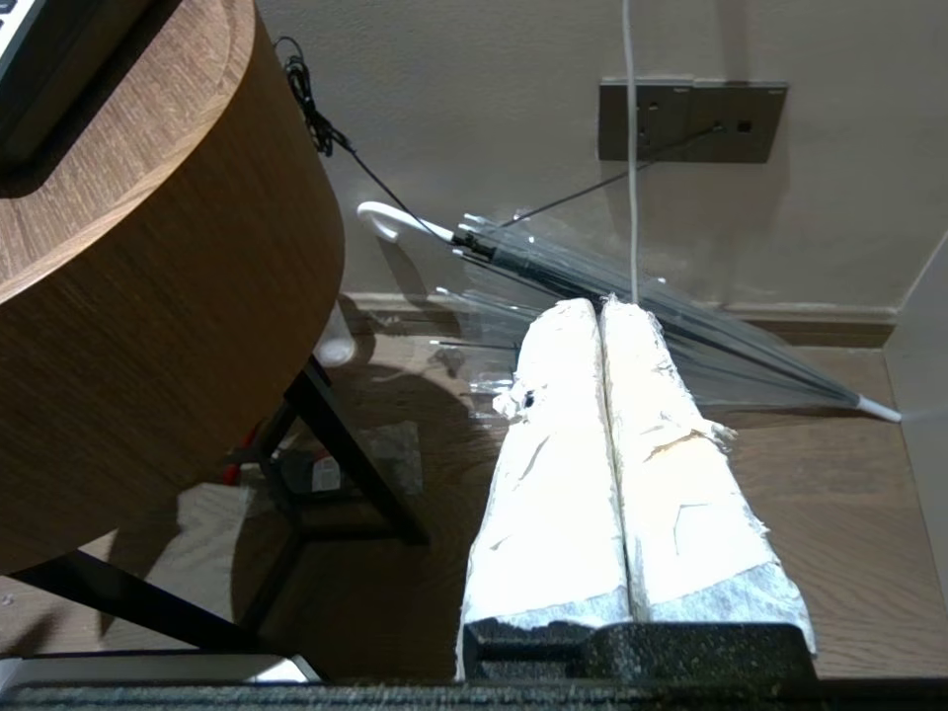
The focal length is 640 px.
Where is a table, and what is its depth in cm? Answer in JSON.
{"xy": [105, 346], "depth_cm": 27.1}
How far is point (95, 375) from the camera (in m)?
0.275
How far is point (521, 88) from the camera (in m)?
0.616
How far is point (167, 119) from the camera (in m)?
0.303
